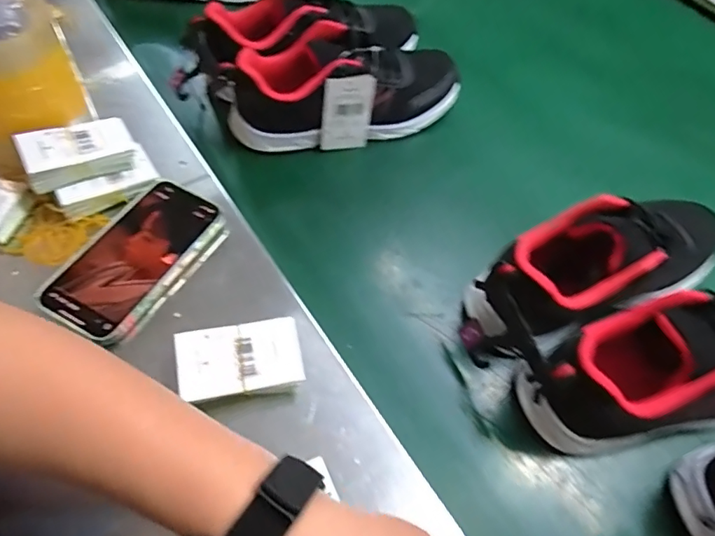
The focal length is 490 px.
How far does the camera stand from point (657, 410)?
339 mm

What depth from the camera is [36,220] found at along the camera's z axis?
426 millimetres

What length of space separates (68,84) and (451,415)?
422 mm

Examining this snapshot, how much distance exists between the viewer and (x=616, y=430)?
356 millimetres

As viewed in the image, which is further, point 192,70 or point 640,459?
point 192,70

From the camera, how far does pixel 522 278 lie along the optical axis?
36.5 cm

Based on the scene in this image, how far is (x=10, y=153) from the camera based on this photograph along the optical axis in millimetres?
446

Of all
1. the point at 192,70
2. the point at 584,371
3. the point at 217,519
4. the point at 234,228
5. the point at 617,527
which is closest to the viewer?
the point at 217,519

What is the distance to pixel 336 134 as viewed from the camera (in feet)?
1.697

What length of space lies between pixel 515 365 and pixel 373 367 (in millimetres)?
118

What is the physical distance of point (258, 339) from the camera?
362 millimetres

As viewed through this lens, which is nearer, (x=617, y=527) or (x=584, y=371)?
(x=584, y=371)

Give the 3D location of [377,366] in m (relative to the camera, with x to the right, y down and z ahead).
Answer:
(0.017, 0.085, 0.428)

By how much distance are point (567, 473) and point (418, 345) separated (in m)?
0.148

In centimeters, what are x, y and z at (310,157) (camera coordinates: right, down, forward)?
(-5.0, -11.6, 52.4)

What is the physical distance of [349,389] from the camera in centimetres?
37.0

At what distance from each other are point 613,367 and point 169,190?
40.2 cm

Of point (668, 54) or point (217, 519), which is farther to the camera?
point (668, 54)

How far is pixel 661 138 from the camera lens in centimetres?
57.2

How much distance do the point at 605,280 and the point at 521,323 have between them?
0.086m

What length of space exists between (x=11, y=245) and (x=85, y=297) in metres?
0.097

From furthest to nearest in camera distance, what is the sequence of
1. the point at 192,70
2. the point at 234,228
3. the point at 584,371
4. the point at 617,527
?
the point at 192,70 > the point at 234,228 > the point at 617,527 > the point at 584,371

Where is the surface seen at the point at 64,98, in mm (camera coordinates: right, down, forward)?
(-249, -144, 419)
